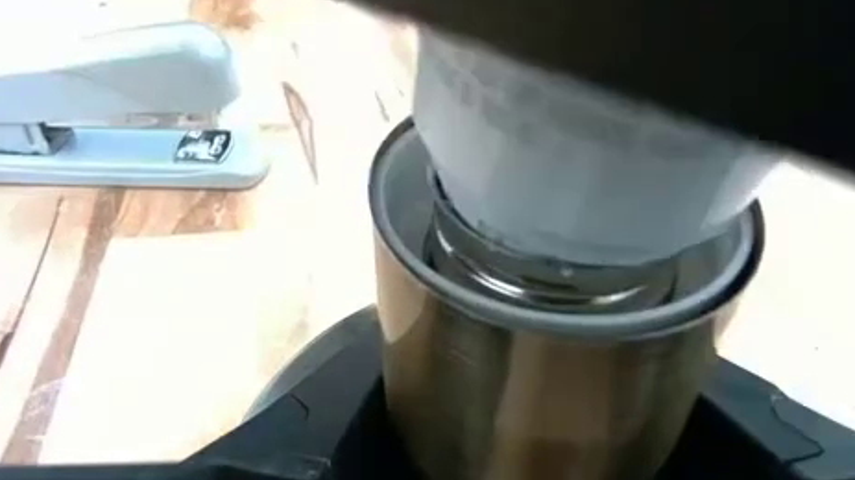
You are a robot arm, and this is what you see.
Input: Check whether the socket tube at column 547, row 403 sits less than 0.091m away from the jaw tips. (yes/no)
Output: yes
